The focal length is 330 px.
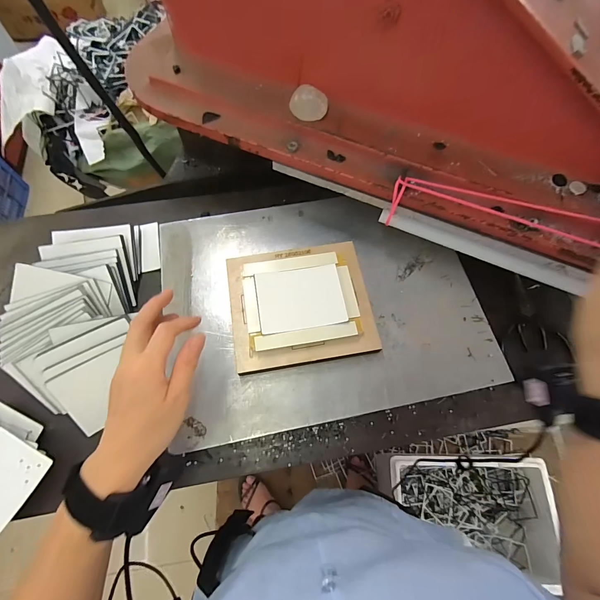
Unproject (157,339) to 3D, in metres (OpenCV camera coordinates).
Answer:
(-0.129, 0.035, 0.297)

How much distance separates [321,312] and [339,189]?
0.544ft

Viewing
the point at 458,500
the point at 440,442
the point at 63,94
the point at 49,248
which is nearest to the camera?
the point at 49,248

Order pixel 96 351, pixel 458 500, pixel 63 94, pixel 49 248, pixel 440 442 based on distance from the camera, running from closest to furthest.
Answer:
pixel 96 351 < pixel 49 248 < pixel 63 94 < pixel 458 500 < pixel 440 442

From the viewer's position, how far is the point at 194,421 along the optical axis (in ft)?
1.26

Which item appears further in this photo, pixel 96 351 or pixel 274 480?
pixel 274 480

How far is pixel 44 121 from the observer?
3.030 ft

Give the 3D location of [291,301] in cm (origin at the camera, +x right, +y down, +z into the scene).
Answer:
(-1.1, 0.2, 41.3)

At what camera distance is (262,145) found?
1.417 ft

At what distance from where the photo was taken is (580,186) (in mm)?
389

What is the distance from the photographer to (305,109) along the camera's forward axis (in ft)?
1.35

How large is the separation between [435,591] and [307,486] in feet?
3.46

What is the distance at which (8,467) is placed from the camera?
36.0cm

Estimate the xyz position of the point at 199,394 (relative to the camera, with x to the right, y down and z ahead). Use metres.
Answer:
(-0.123, 0.116, 0.402)

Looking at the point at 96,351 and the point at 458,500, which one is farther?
the point at 458,500

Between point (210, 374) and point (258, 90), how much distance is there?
383mm

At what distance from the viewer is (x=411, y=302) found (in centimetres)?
44.8

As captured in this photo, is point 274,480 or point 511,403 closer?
point 511,403

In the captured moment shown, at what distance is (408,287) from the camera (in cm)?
45.7

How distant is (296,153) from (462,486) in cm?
117.4

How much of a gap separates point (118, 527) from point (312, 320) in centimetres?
26.8

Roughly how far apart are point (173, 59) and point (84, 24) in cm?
102.5

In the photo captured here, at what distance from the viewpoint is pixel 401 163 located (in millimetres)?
403
